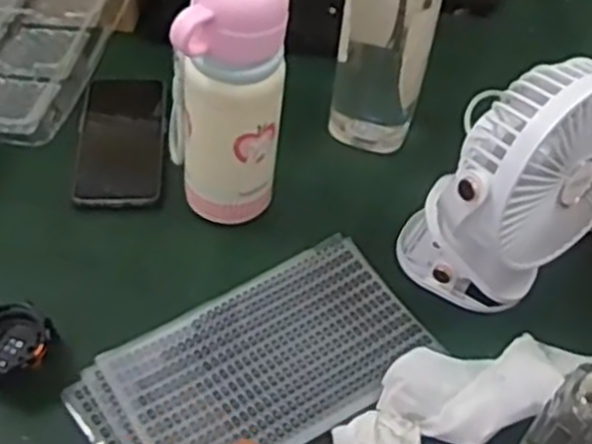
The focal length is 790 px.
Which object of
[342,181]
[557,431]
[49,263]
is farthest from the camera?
[342,181]

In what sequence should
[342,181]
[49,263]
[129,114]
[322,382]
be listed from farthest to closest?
[129,114], [342,181], [49,263], [322,382]

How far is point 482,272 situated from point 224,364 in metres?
0.212

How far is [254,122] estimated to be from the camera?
58.6 cm

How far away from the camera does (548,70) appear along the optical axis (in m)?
0.528

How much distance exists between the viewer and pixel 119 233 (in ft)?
2.175

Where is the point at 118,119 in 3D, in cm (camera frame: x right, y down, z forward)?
(-20.8, -11.9, 93.2)

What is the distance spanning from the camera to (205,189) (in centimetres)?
64.1

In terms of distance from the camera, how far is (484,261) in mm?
618

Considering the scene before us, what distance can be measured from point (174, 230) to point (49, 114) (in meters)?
0.157

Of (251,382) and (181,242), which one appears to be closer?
(251,382)

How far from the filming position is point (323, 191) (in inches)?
28.72

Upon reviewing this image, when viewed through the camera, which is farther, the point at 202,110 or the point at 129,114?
the point at 129,114

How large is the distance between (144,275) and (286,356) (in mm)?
137

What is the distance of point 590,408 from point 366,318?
0.184m

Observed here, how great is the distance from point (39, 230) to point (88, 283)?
7.2cm

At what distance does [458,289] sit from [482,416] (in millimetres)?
113

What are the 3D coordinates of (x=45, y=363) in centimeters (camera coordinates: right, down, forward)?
(-17.9, 10.1, 56.4)

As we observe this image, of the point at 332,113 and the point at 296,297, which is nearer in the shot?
the point at 296,297

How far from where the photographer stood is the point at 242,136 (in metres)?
0.588

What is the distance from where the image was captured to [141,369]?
566 millimetres

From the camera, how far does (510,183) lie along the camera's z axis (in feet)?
1.650

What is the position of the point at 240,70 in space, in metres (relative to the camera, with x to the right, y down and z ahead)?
(-0.039, -0.105, 0.553)
